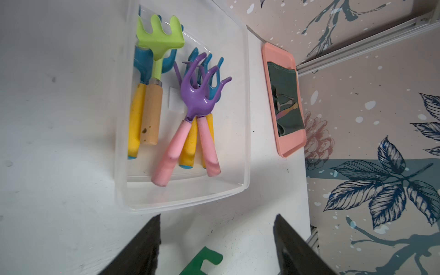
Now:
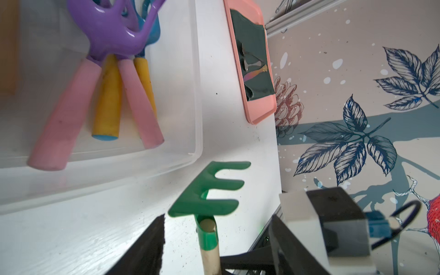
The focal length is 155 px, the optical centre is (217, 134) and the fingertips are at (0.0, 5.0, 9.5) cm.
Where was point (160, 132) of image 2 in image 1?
[218, 165]
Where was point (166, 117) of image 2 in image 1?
[220, 151]
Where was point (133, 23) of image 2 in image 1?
[207, 91]
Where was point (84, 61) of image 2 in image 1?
[184, 121]
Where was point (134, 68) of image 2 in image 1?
[206, 122]
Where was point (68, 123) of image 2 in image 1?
[173, 159]
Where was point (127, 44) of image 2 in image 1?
[205, 108]
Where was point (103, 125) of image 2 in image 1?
[186, 159]
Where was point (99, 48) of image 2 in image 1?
[191, 112]
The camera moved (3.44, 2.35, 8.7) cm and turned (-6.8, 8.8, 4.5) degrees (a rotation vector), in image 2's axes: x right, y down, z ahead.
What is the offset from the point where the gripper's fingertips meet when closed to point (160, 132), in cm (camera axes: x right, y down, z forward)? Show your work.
In image 1: (218, 165)
Lens distortion: small
Corrected for the turn = (218, 165) rotated by (6.8, -8.8, -4.5) degrees = (196, 147)
Parallax in x = 196 - 160 = 36 px
Pixels from centre = 196 - 217 = -21 px
Depth = (focal length * move right - pixels from centre * move ahead) / parallax = (155 * 3.44 - (-21) * 8.7) / 36 = (533.2 - (-182.7)) / 36 = 715.9 / 36 = 19.9 cm
Right of the camera = (x - centre x) * depth / focal length = (160 - 217) * 19.9 / 155 = -7.3 cm
Down from the camera = (y - centre y) * depth / focal length = (132 - 134) * 19.9 / 155 = -0.3 cm
Offset = (right, down, depth) - fingertips = (-7.3, -0.3, 19.9) - (0.0, 5.0, 9.5) = (-7.3, -5.3, 10.4) cm
If I closed now, would that point be between the fingertips? no
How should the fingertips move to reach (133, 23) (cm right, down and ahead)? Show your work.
In image 1: (207, 91)
Lens distortion: small
Corrected for the turn = (207, 91) rotated by (6.8, -8.8, -4.5) degrees = (177, 71)
Parallax in y = 71 - 23 = 48 px
Pixels from centre = 71 - 134 = -63 px
Depth = (focal length * move down - pixels from centre * move ahead) / parallax = (155 * 2.35 - (-63) * 8.7) / 48 = (364.25 - (-548.1)) / 48 = 912.35 / 48 = 19.0 cm
Right of the camera ≈ -10.3 cm
Down from the camera ≈ -12.8 cm
Offset = (right, down, depth) - fingertips = (-10.3, -12.8, 19.0) - (0.0, 5.0, 9.5) = (-10.3, -17.8, 9.5) cm
If I closed now, would that point be between the fingertips? no
